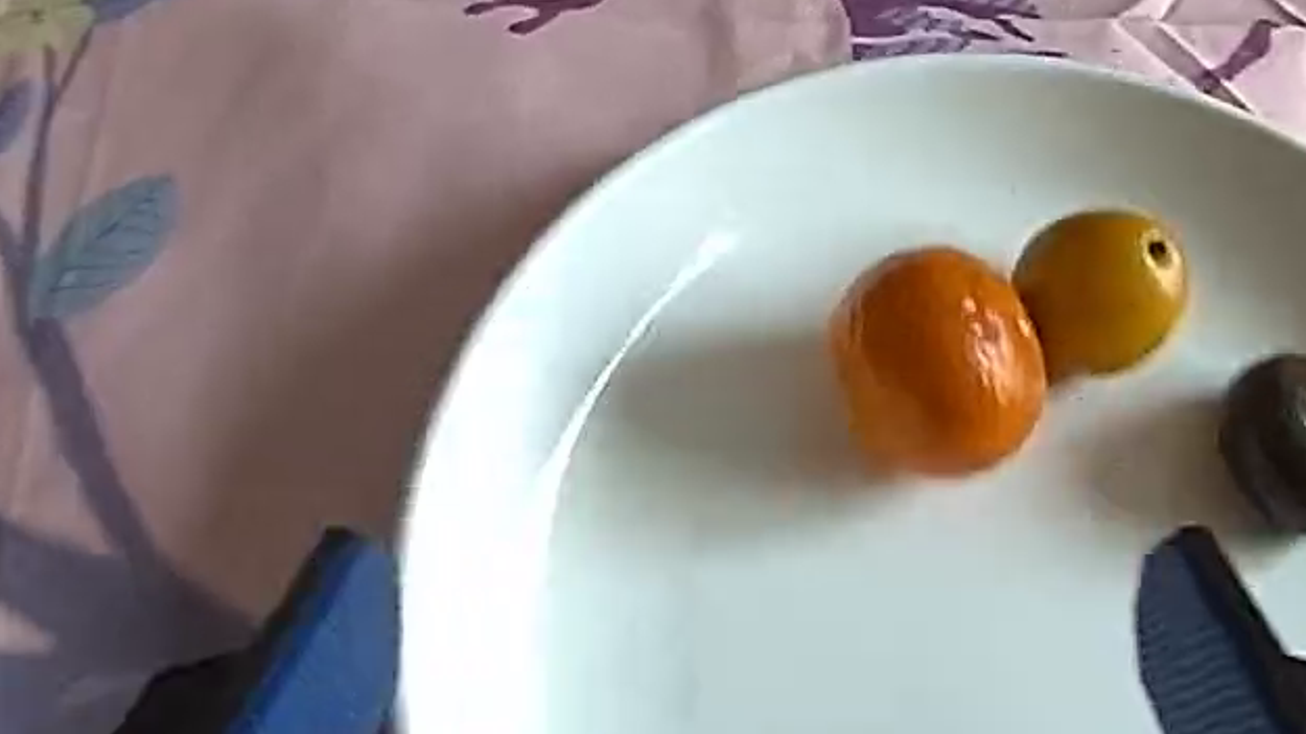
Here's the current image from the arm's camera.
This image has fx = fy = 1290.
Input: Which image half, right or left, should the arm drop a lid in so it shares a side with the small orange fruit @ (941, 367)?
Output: right
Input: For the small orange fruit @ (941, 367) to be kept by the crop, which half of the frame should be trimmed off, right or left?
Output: left
